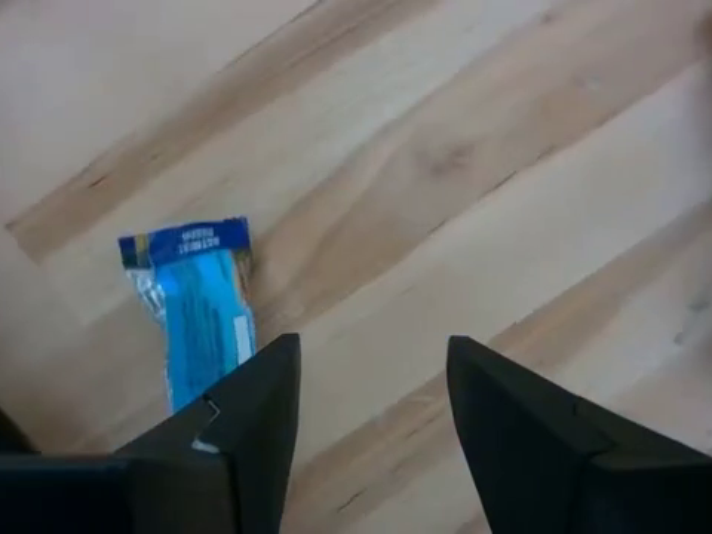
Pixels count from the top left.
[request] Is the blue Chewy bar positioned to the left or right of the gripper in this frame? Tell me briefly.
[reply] It's left for the blue Chewy bar.
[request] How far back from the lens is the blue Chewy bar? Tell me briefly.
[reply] 15.0 cm.
